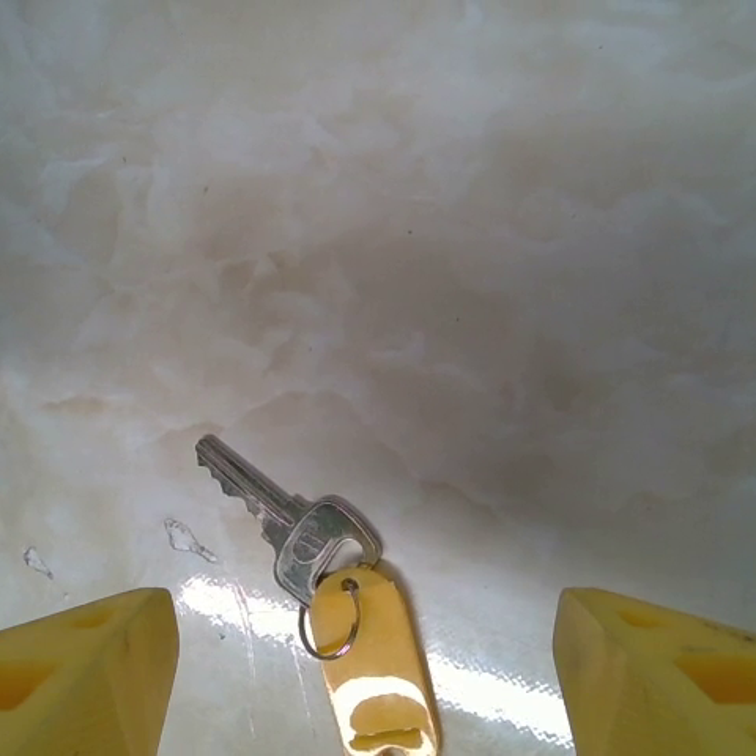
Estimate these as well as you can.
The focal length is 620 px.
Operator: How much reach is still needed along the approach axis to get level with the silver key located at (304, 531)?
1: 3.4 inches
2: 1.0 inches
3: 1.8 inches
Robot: 3
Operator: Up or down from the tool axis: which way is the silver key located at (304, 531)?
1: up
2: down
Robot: 2
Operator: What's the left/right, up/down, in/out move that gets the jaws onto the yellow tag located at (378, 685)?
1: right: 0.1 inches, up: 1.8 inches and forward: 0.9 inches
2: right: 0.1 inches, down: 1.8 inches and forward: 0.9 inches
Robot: 2
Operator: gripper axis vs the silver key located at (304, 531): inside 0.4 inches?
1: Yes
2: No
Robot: 2
